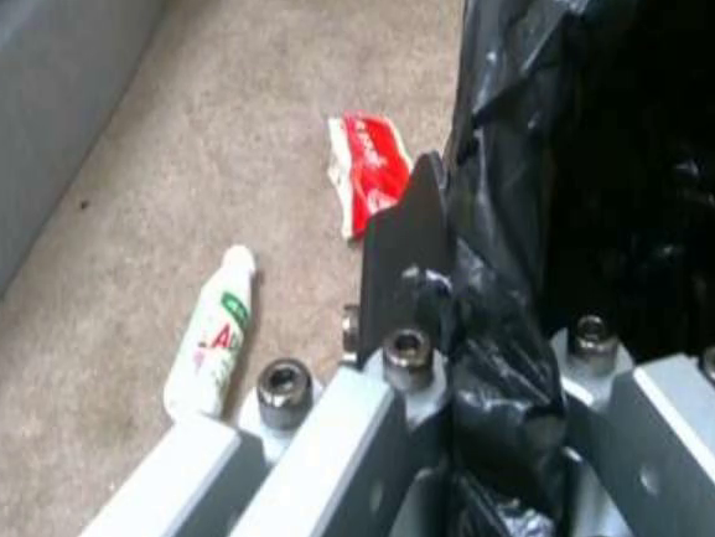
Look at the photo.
Question: Does the spot at pixel (10, 39) lie beyond 0.3 meters of the camera?
Answer: yes

Question: Please identify which of the spot at pixel (286, 264) and the spot at pixel (135, 101) is nearest the camera.
Answer: spot at pixel (286, 264)

Question: how far away is the spot at pixel (348, 16) from the camera in this shot
[m] Leave out the unit.
Answer: 0.850

Question: What distance separates the spot at pixel (207, 287) from the camera in m? Leave out the unit.
Answer: 0.547

Question: Distance of the spot at pixel (74, 216) from the lens in m? Leave out the unit.
Answer: 0.690

Question: How far off is the spot at pixel (167, 11) from whoever took this picture in m? Leave out the unit.
Answer: 0.908

Question: What's the straight distance from the spot at pixel (207, 287) over to the spot at pixel (10, 39) in m? Leave out the unit.
Answer: 0.274

